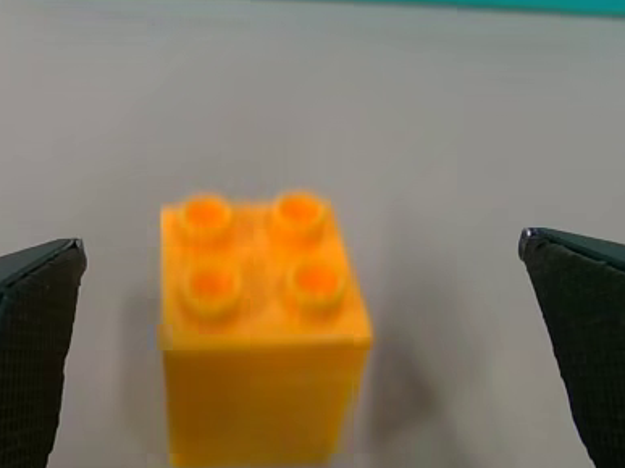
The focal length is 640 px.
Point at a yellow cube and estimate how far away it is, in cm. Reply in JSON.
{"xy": [267, 333], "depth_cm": 9.1}
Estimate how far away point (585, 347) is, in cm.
8.3
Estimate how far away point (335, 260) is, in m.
0.101
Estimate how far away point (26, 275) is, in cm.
8.1
